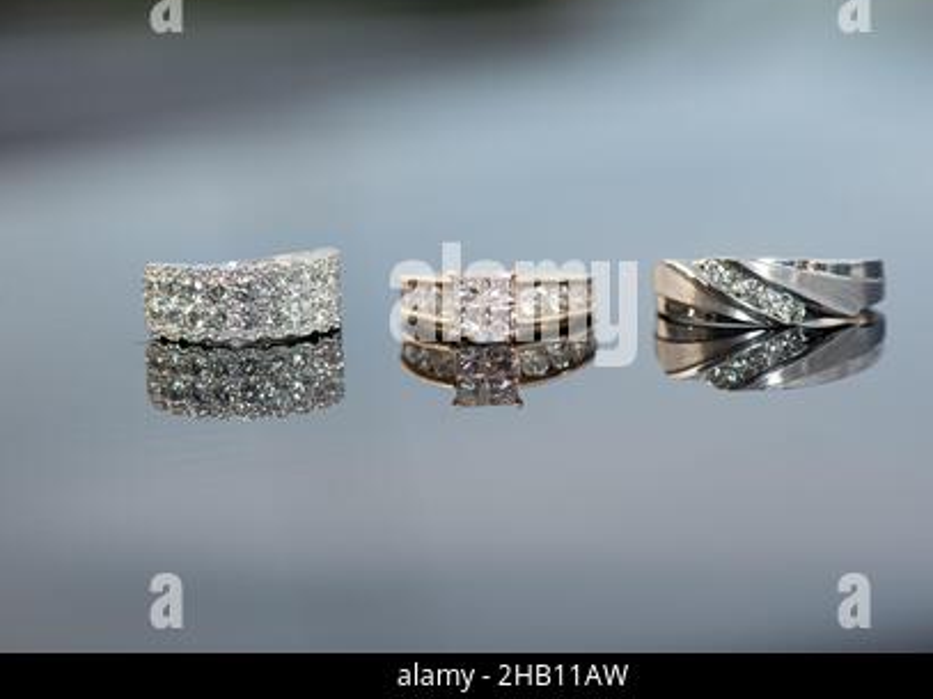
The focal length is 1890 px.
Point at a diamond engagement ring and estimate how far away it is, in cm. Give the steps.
Position in the image: (769, 292)
Edge pixels: (656, 292), (883, 292)
Span in the image = 883 - 656 = 227 px
Physical span ≈ 2.3 cm
Distance = focal length * physical span / span in the image = 1890 * 2.3 / 227 = 19.1 cm
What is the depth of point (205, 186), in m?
0.250
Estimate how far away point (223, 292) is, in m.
0.185
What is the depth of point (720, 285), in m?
0.190
